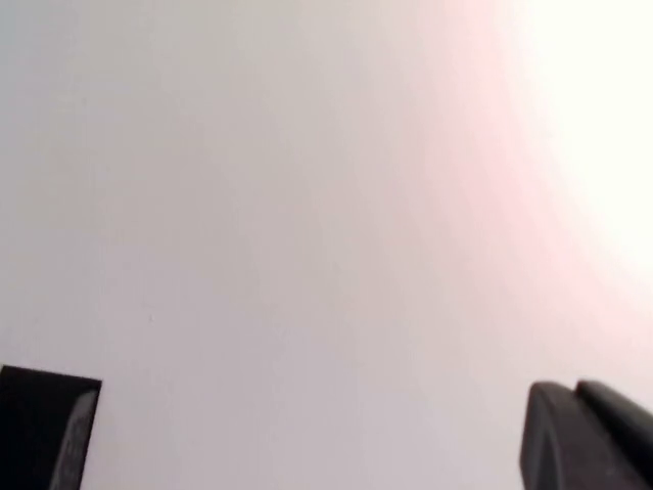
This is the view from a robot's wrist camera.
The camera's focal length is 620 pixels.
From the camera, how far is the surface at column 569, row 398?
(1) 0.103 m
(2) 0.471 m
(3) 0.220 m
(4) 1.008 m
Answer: (1)
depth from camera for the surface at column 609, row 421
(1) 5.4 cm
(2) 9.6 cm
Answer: (2)
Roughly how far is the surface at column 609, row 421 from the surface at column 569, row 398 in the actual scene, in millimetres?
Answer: 9 mm
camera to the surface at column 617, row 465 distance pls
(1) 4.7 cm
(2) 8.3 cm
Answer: (2)
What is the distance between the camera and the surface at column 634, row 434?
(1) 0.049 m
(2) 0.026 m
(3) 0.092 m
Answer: (3)
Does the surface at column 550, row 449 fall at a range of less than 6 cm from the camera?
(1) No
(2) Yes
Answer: (1)
